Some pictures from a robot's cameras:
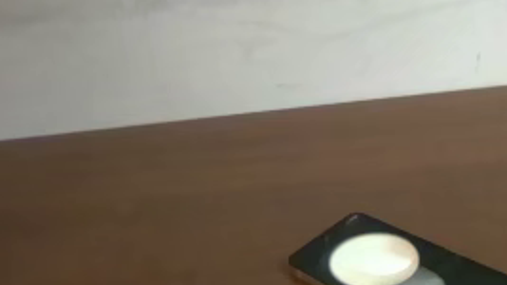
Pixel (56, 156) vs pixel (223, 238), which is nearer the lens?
Pixel (223, 238).
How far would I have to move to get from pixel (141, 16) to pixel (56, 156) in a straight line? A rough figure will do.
0.16 metres.
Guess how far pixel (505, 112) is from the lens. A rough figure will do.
0.54 metres.
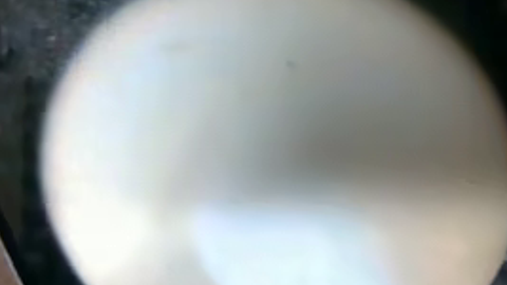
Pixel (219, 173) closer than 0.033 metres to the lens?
Nope.
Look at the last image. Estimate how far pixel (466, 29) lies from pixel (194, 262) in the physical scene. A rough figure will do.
0.04 metres.
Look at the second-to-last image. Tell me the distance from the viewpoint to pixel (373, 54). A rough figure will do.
0.60 metres.
